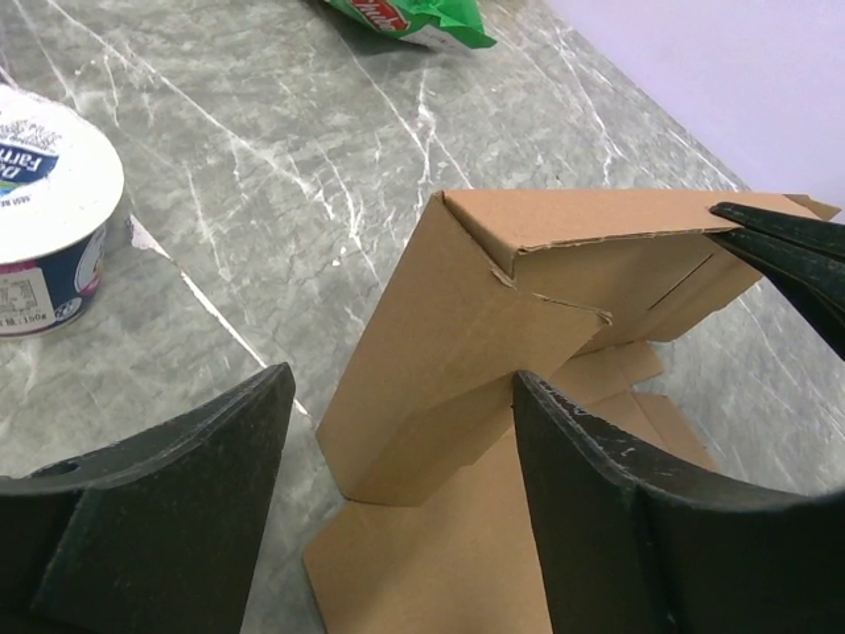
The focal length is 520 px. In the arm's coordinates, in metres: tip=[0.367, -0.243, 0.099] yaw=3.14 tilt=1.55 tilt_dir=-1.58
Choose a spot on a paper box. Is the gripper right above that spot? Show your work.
Paper box: at (427, 564)
Where the gripper would land: (400, 381)
Gap right in the picture ≈ 0.047 m
Gap up in the picture ≈ -0.027 m
Picture right, in the arm's axes = (cos(yaw), sin(yaw)) = (cos(3.14), sin(3.14)) = (-1.000, 0.002)
Picture up, in the arm's axes = (-sin(yaw), cos(yaw)) = (-0.002, -1.000)
Move = gap right · picture right + gap up · picture up = 0.047 · (-1.000, 0.002) + (-0.027) · (-0.002, -1.000) = (-0.047, 0.027) m
Target = tip + move = (0.367, -0.243) + (-0.047, 0.027) = (0.320, -0.216) m
Length of the move = √((-0.047)² + 0.027²) = 0.054 m
Lined up (within 0.02 m)? 0.054 ≥ 0.02, so no
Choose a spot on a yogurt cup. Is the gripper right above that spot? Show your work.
Yogurt cup: at (60, 164)
Where the gripper would land: (400, 381)
Gap right in the picture ≈ -0.112 m
Gap up in the picture ≈ 0.059 m
Picture right, in the arm's axes = (cos(yaw), sin(yaw)) = (cos(3.14), sin(3.14)) = (-1.000, 0.002)
Picture up, in the arm's axes = (-sin(yaw), cos(yaw)) = (-0.002, -1.000)
Move = gap right · picture right + gap up · picture up = -0.112 · (-1.000, 0.002) + 0.059 · (-0.002, -1.000) = (0.112, -0.059) m
Target = tip + move = (0.367, -0.243) + (0.112, -0.059) = (0.479, -0.302) m
Length of the move = √(0.112² + (-0.059)²) = 0.127 m
Lined up (within 0.02 m)? 0.127 ≥ 0.02, so no
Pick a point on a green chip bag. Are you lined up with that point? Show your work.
Green chip bag: at (446, 25)
Where the gripper would land: (400, 381)
Gap right in the picture ≈ 0.037 m
Gap up in the picture ≈ 0.345 m
Picture right, in the arm's axes = (cos(yaw), sin(yaw)) = (cos(3.14), sin(3.14)) = (-1.000, 0.002)
Picture up, in the arm's axes = (-sin(yaw), cos(yaw)) = (-0.002, -1.000)
Move = gap right · picture right + gap up · picture up = 0.037 · (-1.000, 0.002) + 0.345 · (-0.002, -1.000) = (-0.038, -0.345) m
Target = tip + move = (0.367, -0.243) + (-0.038, -0.345) = (0.329, -0.588) m
Length of the move = √((-0.038)² + (-0.345)²) = 0.347 m
Lined up (within 0.02 m)? 0.347 ≥ 0.02, so no
